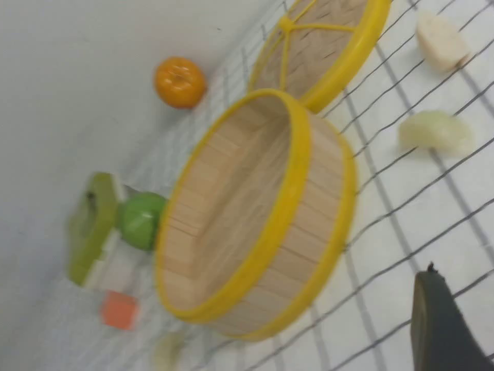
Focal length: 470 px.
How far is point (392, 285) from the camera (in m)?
0.31
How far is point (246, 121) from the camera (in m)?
0.50
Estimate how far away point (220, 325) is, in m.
0.38
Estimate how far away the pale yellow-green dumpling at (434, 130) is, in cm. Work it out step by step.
True size ≈ 5.0 cm
Edge pixels: (400, 126), (473, 136)
Apparent size = sqrt((473 - 400)^2 + (136 - 126)^2) = 74 px
Distance = focal length * true size / apparent size = 470 * 5.0 / 74 = 31.8 cm
